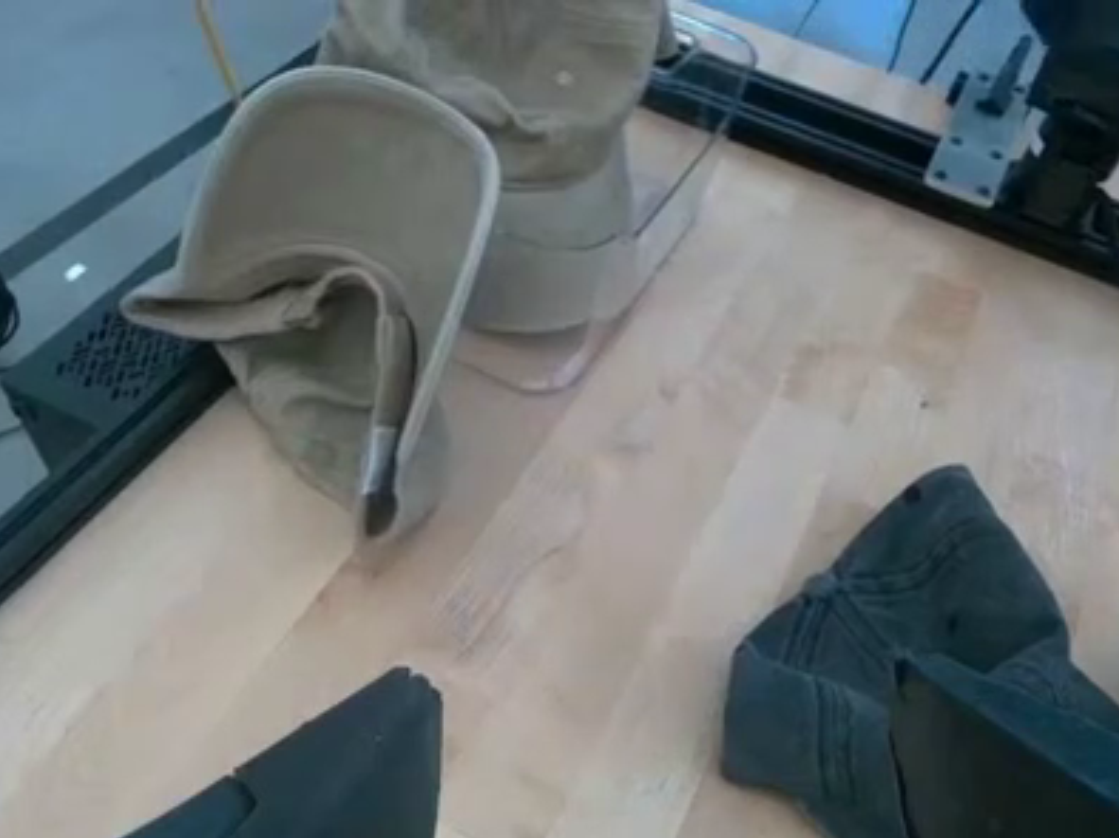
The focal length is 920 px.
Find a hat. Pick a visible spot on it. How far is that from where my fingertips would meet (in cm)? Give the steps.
Where the fingertips would meet: at (658, 682), depth ≈ 11.0 cm
Hat: at (342, 214), depth ≈ 42.6 cm
Ahead = object depth − fingertip depth = 42.6 − 11.0 = 31.6 cm
Right of the fingertips ≈ -11.7 cm
Down from the fingertips ≈ -16.1 cm
Straight-line distance = √(ahead² + right² + down²) = √(31.6² + (-11.7)² + (-16.1)²) = 37.3 cm
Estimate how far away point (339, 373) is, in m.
0.463
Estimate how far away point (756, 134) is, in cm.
67.3
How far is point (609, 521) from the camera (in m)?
0.462
